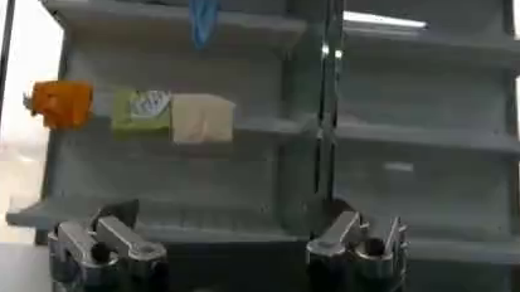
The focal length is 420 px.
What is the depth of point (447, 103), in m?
1.741
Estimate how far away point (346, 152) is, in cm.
167.1
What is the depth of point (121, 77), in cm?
172.1
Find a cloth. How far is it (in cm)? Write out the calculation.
Location: (202, 111)
Edge pixels: (173, 119), (232, 119)
Size in the image = 232 − 173 = 59 px
Physical size ≈ 18.6 cm
Depth = focal length × physical size ÷ size in the image = 420 × 18.6 ÷ 59 = 132.4 cm
